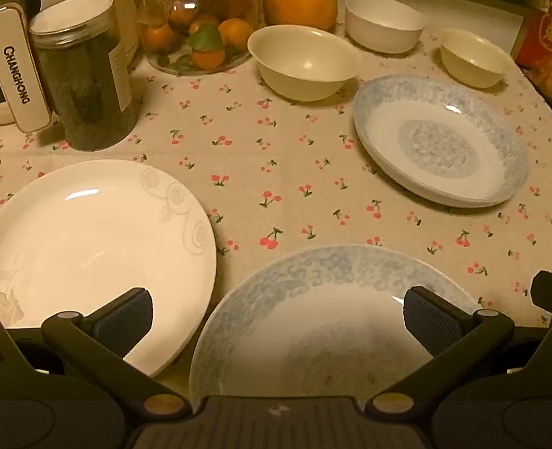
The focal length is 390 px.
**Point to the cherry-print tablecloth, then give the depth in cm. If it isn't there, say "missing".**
column 239, row 168, 31.3 centimetres

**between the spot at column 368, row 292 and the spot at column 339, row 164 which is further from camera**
The spot at column 339, row 164, by depth.

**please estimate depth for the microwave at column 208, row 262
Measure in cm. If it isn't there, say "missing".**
missing

